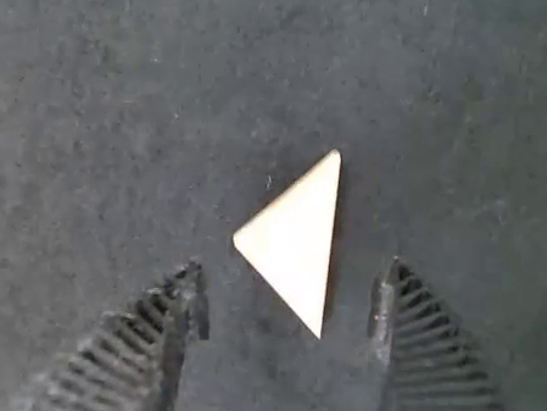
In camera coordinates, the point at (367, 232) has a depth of 6 inches.
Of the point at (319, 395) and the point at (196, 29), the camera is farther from the point at (319, 395).
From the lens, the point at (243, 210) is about 6 inches away.
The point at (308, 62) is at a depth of 5 inches.
